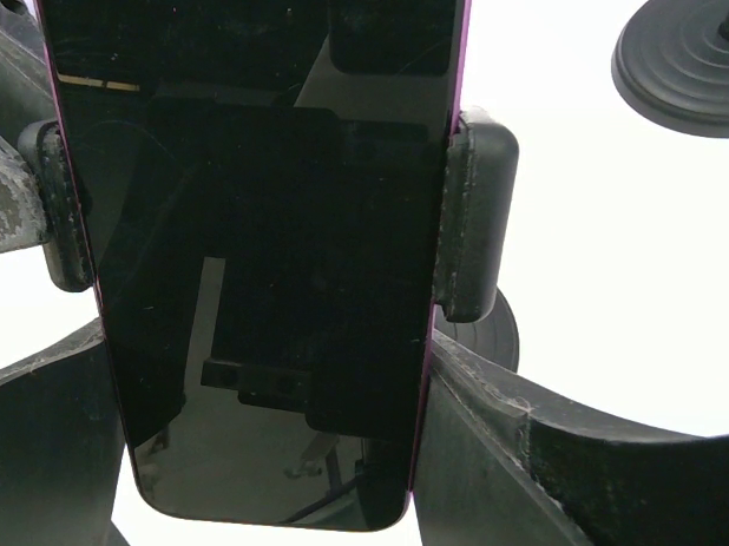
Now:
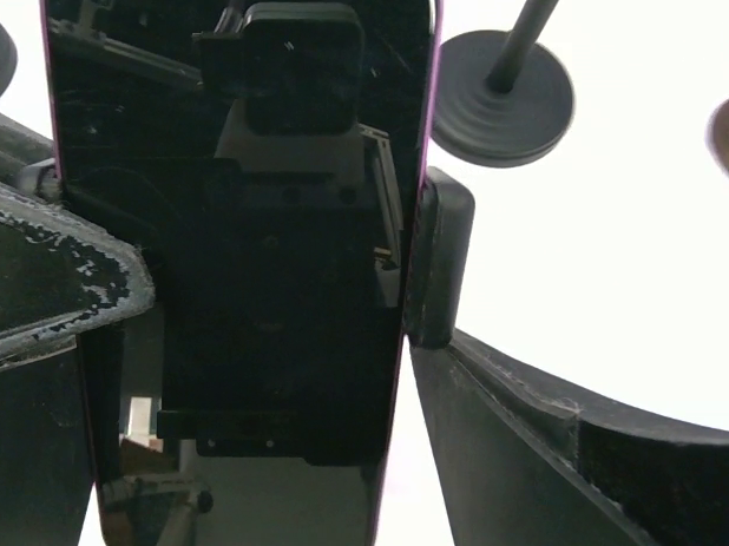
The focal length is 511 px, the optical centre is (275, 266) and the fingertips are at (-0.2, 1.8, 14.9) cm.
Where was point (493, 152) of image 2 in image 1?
[714, 116]
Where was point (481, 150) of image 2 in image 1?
[696, 113]
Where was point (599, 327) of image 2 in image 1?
out of view
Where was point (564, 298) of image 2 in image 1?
out of view
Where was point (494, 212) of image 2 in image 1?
[703, 191]
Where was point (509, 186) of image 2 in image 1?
out of view
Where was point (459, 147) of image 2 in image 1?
[663, 111]
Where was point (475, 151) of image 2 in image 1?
[687, 115]
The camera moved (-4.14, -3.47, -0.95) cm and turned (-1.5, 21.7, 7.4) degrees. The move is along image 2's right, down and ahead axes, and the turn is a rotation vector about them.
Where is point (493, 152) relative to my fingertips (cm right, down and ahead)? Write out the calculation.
Match in image 1: (714, 116)
Lens distortion: small
Without the rotation = (714, 116) rotated by (1.5, -21.7, -7.4) degrees = (435, 98)
Shift in x = 435 - 493 = -58 px
Pixels from centre = 435 - 275 = 160 px
Depth = (focal length * move right - pixels from centre * move ahead) / shift = (511 * (-4.14) - 160 * (-0.95)) / (-58) = (-2115.54 - (-152)) / (-58) = -1963.54 / (-58) = 33.9 cm
Right of the camera = (x - centre x) * depth / focal length = (493 - 275) * 33.9 / 511 = 14.5 cm
Down from the camera = (y - centre y) * depth / focal length = (152 - 266) * 33.9 / 511 = -7.6 cm
Offset = (right, down, depth) - fingertips = (14.5, -7.6, 33.9) - (-0.2, 1.8, 14.9) = (14.7, -9.4, 19.0) cm
Is that point where the fingertips would close? no
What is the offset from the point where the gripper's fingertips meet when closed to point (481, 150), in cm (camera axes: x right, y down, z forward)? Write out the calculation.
Match in image 1: (696, 113)
Lens distortion: small
Without the rotation = (696, 113) rotated by (1.5, -21.7, -7.4) degrees = (423, 96)
Shift in x = 423 - 481 = -58 px
Pixels from centre = 423 - 275 = 148 px
Depth = (focal length * move right - pixels from centre * move ahead) / shift = (511 * (-4.14) - 148 * (-0.95)) / (-58) = (-2115.54 - (-140.6)) / (-58) = -1974.94 / (-58) = 34.1 cm
Right of the camera ≈ 13.9 cm
Down from the camera ≈ -7.8 cm
Offset = (right, down, depth) - fingertips = (13.9, -7.8, 34.1) - (-0.2, 1.8, 14.9) = (14.1, -9.6, 19.2) cm
Is that point where the fingertips would close? no
